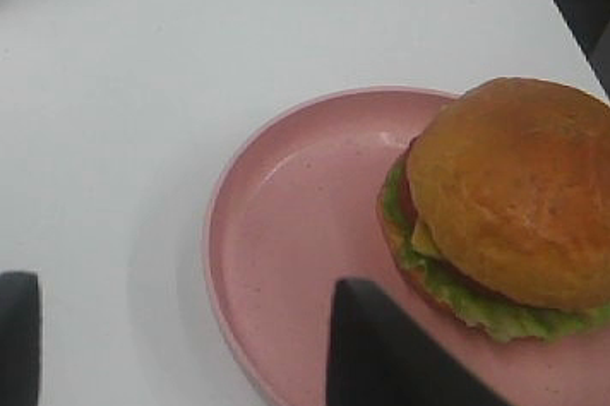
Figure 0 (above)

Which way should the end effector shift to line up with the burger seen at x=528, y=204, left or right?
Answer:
Right.
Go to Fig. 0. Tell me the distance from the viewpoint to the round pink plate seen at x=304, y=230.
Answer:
~16.2 inches.
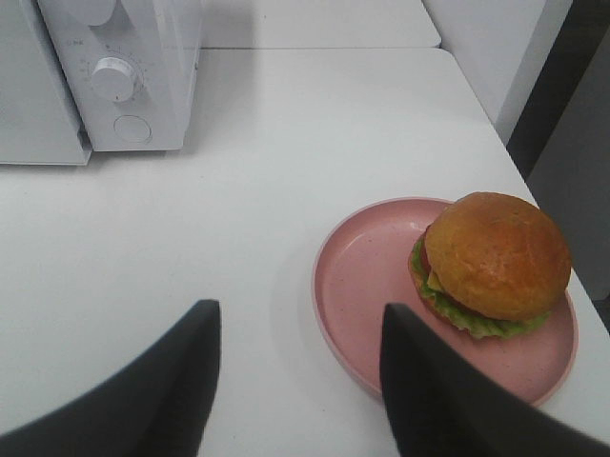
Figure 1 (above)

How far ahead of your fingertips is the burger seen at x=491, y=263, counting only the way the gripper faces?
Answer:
~7.6 inches.
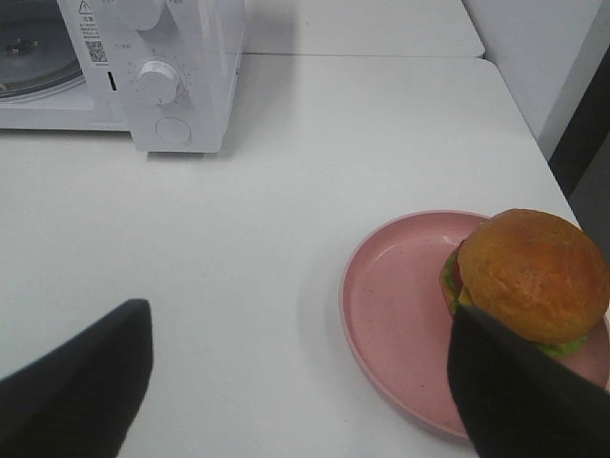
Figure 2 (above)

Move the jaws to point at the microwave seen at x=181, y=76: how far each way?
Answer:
Left 4.3 inches; up 1.2 inches.
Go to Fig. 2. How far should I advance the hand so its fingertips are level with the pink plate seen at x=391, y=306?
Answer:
~9.4 inches.
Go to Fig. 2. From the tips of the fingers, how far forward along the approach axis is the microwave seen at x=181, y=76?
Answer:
~14.4 inches.
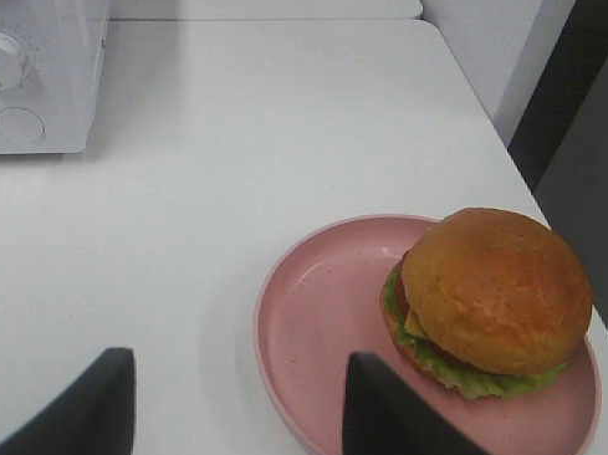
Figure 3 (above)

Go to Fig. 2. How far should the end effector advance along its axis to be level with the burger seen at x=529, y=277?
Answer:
~7.2 inches.
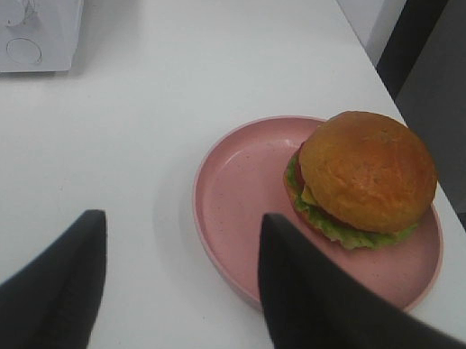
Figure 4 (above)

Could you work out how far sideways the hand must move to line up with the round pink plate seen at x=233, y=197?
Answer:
Right 1.9 inches.
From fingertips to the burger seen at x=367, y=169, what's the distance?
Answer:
~9.9 inches.
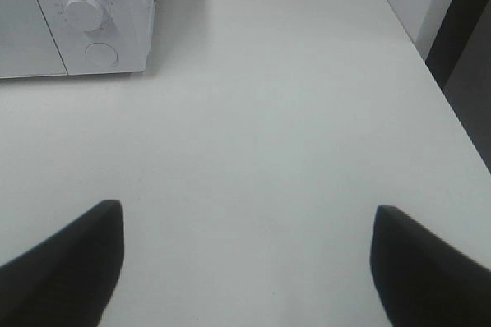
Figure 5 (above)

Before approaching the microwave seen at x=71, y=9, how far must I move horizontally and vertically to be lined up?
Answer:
Left 6.9 inches; up 1.3 inches.
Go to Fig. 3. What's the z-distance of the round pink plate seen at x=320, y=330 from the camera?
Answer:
~16.0 inches.
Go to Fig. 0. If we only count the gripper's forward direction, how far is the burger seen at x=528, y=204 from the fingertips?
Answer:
~7.6 inches.
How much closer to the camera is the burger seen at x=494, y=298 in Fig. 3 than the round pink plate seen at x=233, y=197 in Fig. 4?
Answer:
3.0 inches.
